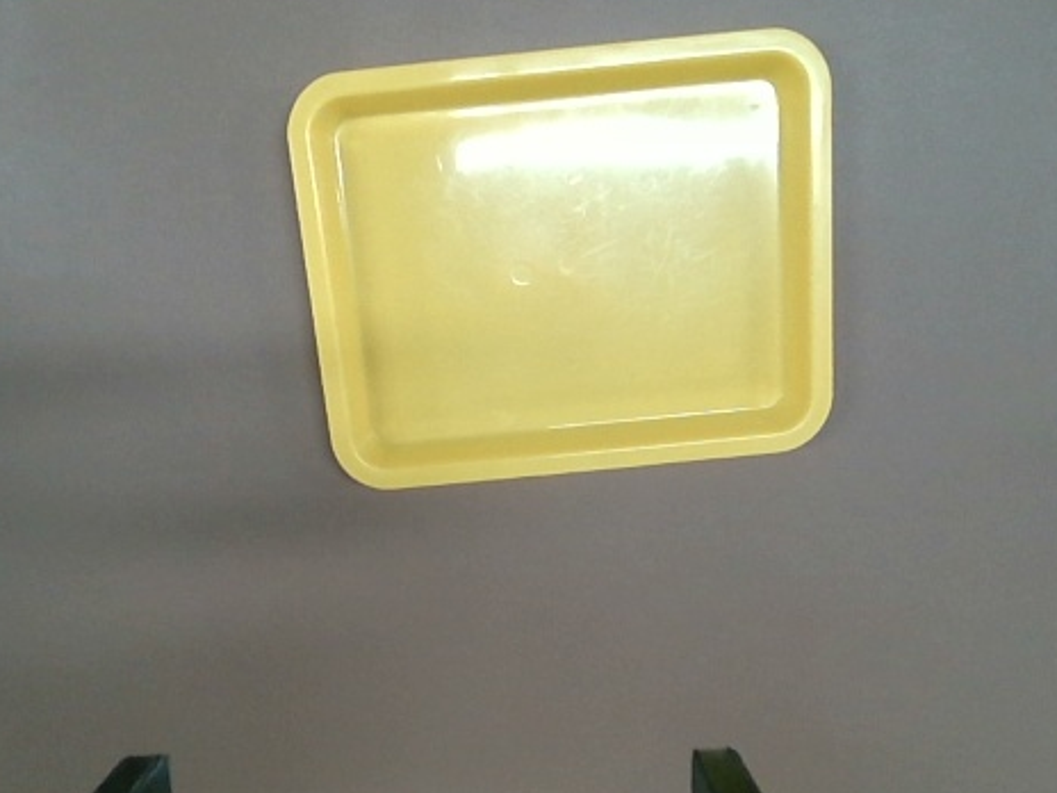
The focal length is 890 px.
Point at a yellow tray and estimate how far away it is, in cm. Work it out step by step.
Position in the image: (568, 244)
Endpoints: (310, 285), (829, 235)
Size in pixels = √((829 − 310)² + (285 − 235)²) = 521 px
True size ≈ 33.2 cm
Distance = focal length × true size / size in pixels = 890 × 33.2 / 521 = 56.7 cm
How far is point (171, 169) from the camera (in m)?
0.569
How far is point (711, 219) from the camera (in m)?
0.577
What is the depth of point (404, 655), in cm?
64.8
